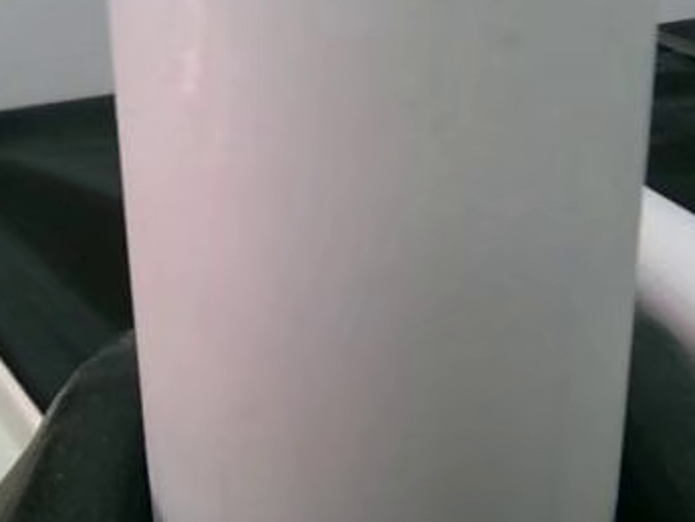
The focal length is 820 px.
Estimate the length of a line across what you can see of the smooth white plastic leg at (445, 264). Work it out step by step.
Actual size: about 3.7 cm
Edge pixels: (133, 264), (633, 264)
Size in the image = 633 - 133 = 500 px
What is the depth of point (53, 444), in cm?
6.5
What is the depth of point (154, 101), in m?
0.058
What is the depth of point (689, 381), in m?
0.066
